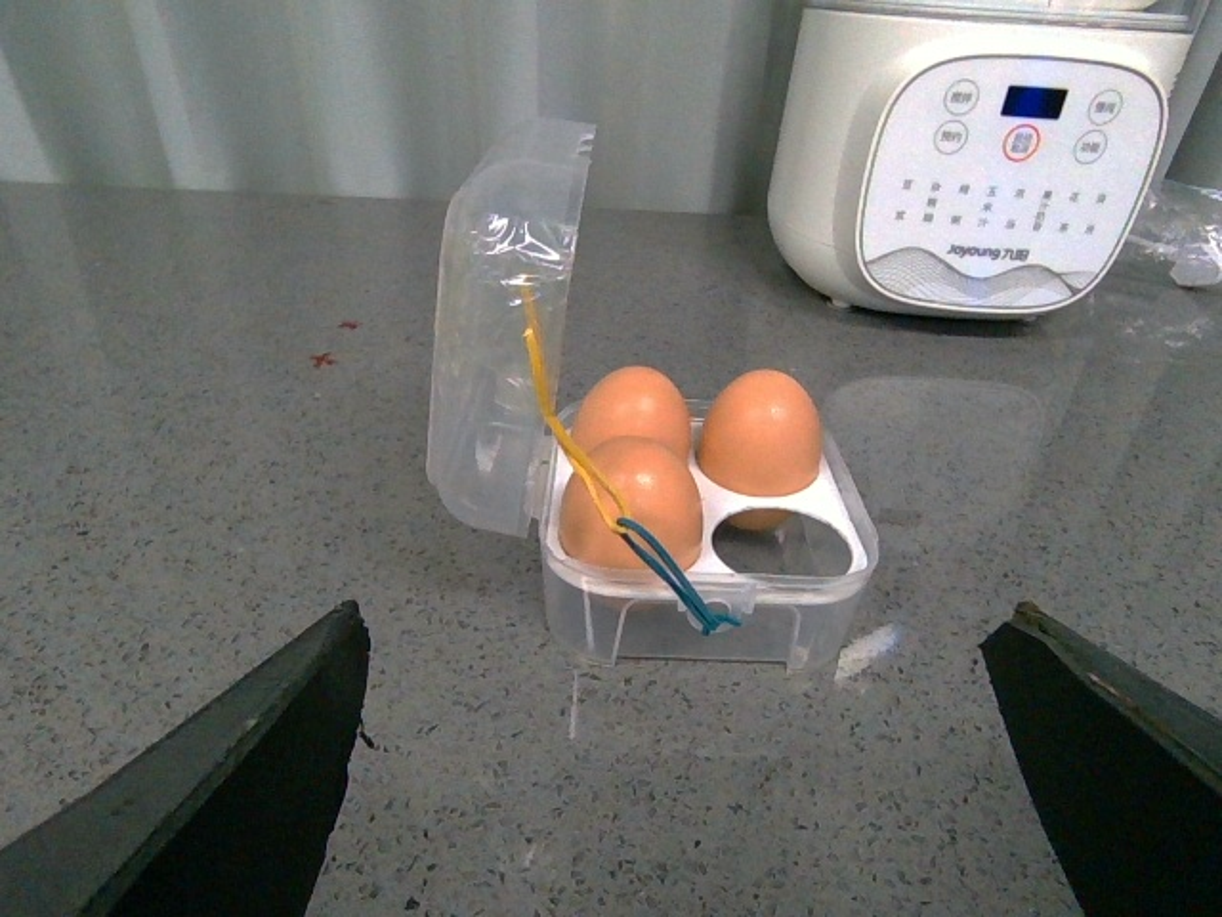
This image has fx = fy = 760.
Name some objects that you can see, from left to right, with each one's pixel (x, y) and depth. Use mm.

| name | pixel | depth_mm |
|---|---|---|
| brown egg | [642, 402] | 251 |
| brown egg | [659, 490] | 213 |
| brown egg | [760, 436] | 247 |
| clear plastic egg container | [793, 591] | 210 |
| white rice cooker | [934, 157] | 406 |
| clear plastic bag | [1179, 226] | 578 |

